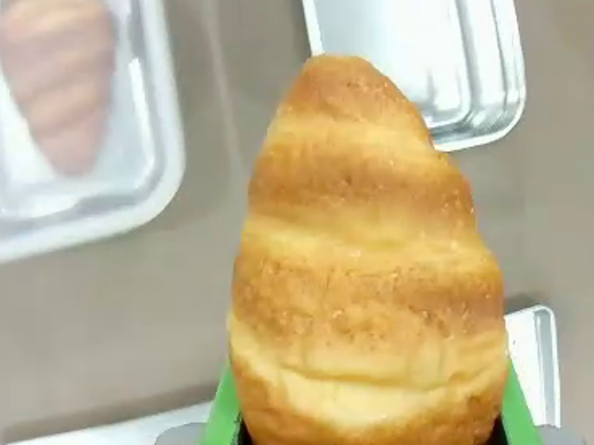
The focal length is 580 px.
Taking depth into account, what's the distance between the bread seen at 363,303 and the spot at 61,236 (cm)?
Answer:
about 21.5 centimetres
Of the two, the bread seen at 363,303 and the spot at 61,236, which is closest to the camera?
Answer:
the bread seen at 363,303
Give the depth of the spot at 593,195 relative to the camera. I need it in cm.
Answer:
about 41.3 centimetres
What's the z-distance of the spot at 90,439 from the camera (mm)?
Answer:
about 345 millimetres
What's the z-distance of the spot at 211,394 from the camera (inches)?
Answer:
about 14.3 inches
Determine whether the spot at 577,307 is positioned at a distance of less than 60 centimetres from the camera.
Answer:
yes
